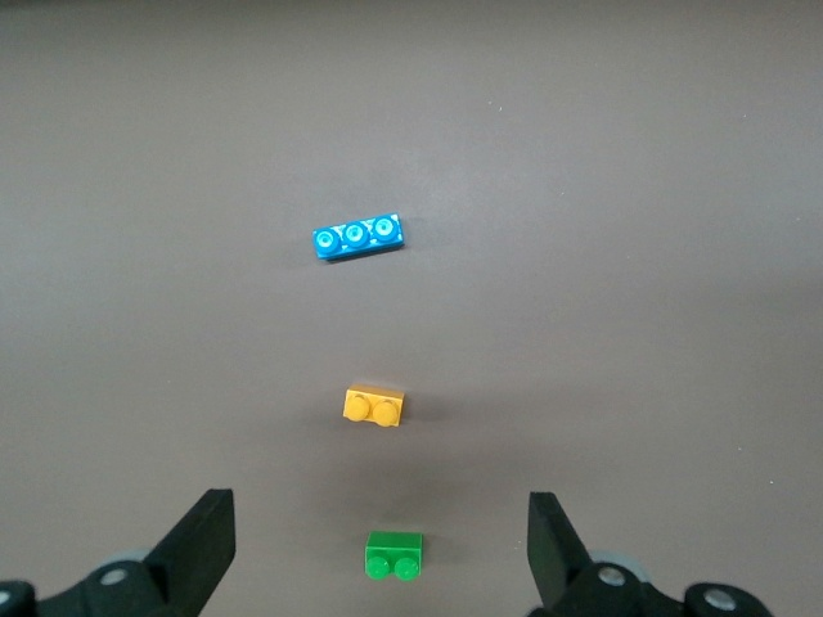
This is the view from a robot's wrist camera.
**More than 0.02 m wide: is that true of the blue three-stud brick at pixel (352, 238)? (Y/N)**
Y

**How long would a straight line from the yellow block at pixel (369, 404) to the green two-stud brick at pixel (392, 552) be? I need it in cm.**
~16.9 cm

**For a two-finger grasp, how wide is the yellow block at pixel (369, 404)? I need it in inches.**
~1.4 in

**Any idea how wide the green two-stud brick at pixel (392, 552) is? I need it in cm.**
~4.4 cm

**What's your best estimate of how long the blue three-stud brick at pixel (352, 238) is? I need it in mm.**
~93 mm

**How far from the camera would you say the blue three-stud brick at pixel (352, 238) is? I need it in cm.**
~53.4 cm

